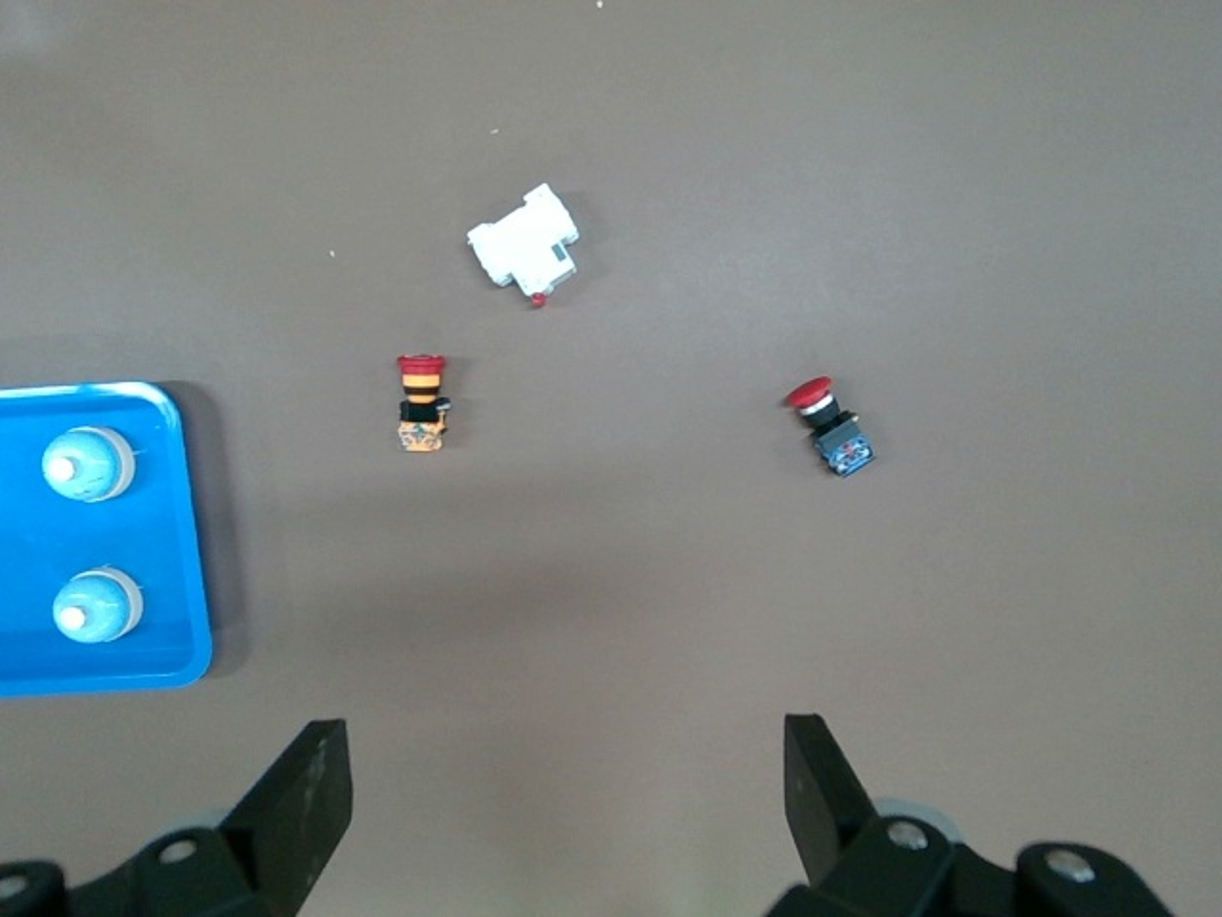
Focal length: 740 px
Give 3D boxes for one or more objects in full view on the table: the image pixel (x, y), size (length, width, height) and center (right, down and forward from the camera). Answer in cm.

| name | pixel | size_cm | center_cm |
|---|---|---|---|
| small toy figure | [837, 436] | [8.1, 3.8, 3.3] | [17.8, -2.7, 60.0] |

